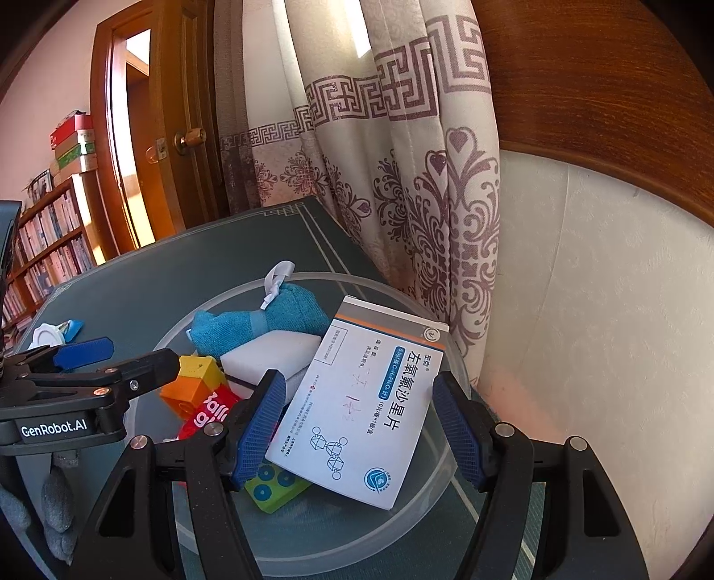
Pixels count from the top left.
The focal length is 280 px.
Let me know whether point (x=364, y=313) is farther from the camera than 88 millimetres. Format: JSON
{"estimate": true}

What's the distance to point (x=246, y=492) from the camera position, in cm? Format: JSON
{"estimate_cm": 11.9}

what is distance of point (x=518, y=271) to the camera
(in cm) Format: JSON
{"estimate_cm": 15.3}

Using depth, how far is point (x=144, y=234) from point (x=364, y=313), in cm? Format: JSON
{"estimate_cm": 167.4}

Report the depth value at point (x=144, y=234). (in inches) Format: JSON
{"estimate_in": 47.3}

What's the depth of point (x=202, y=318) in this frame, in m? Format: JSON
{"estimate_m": 0.182}

